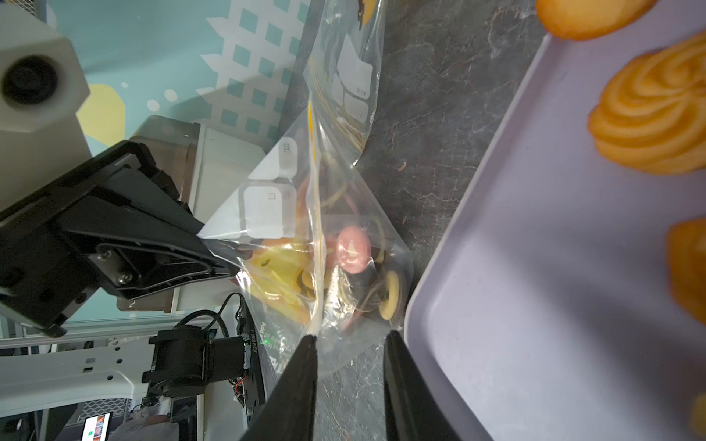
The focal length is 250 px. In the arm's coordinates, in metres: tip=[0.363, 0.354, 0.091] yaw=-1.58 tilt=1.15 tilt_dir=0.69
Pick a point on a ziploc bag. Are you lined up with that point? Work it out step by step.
Ziploc bag: pixel (302, 227)
Going straight down, the gripper lands at: (462, 338)
Gap right in the image ≈ -0.027 m
Gap up in the image ≈ 0.052 m
Image right, in the arm's axes = (cos(yaw), sin(yaw)) = (cos(-1.58), sin(-1.58)) = (-0.009, -1.000)
Image up, in the arm's axes = (-sin(yaw), cos(yaw)) = (1.000, -0.009)
Move = gap right × image right + gap up × image up = -0.027 × (-0.009, -1.000) + 0.052 × (1.000, -0.009) = (0.052, 0.027) m
New position = tip + move = (0.363, 0.354) + (0.052, 0.027) = (0.415, 0.381) m
Length of the move = √(0.052² + 0.027²) = 0.059 m
Lined up (within 0.02 m)? 0.059 ≥ 0.02, so no
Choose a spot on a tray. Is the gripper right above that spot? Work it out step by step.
Tray: pixel (550, 334)
Going straight down, the gripper lands at: (462, 338)
Gap right in the image ≈ 0.041 m
Gap up in the image ≈ 0.006 m
Image right, in the arm's axes = (cos(yaw), sin(yaw)) = (cos(-1.58), sin(-1.58)) = (-0.009, -1.000)
Image up, in the arm's axes = (-sin(yaw), cos(yaw)) = (1.000, -0.009)
Move = gap right × image right + gap up × image up = 0.041 × (-0.009, -1.000) + 0.006 × (1.000, -0.009) = (0.006, -0.041) m
New position = tip + move = (0.363, 0.354) + (0.006, -0.041) = (0.369, 0.313) m
Length of the move = √(0.006² + (-0.041)²) = 0.041 m
Lined up (within 0.02 m)? 0.041 ≥ 0.02, so no
